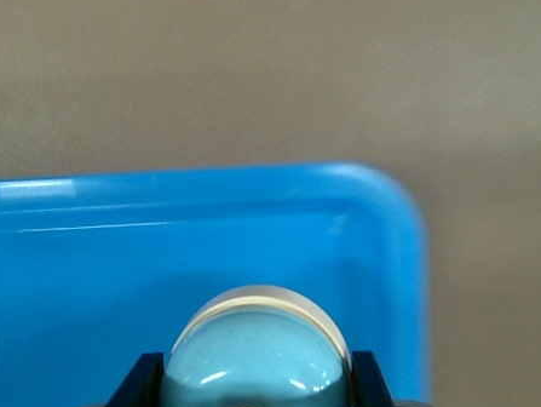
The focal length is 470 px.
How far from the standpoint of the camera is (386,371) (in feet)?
0.657

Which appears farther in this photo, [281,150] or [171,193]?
[281,150]

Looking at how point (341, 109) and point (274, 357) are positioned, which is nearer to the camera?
point (274, 357)

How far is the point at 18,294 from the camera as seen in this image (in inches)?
8.54

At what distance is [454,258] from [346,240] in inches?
2.10

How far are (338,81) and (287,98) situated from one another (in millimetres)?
24

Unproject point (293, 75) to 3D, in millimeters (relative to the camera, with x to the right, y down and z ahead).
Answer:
(10, -57, 209)

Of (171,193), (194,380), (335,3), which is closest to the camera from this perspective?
(194,380)

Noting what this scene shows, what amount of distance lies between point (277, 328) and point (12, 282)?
0.470 feet

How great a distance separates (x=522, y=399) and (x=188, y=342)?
0.182 meters

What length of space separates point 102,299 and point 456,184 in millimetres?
172

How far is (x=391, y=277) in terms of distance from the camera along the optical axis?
190 millimetres

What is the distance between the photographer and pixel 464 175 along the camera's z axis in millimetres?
214

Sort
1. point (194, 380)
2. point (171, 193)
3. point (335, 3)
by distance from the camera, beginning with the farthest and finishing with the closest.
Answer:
1. point (335, 3)
2. point (171, 193)
3. point (194, 380)

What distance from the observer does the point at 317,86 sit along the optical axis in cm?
21.0

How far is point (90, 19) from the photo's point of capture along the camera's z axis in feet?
0.676

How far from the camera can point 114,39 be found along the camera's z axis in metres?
0.207

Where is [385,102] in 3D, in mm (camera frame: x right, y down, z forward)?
(52, -46, 211)

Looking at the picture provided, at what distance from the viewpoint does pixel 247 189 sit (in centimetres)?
18.1

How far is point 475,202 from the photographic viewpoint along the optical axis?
21.6 cm

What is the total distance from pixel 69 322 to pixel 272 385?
131mm

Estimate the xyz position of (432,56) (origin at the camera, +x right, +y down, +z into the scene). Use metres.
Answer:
(0.073, -0.067, 0.208)

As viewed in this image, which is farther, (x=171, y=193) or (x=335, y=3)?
(x=335, y=3)
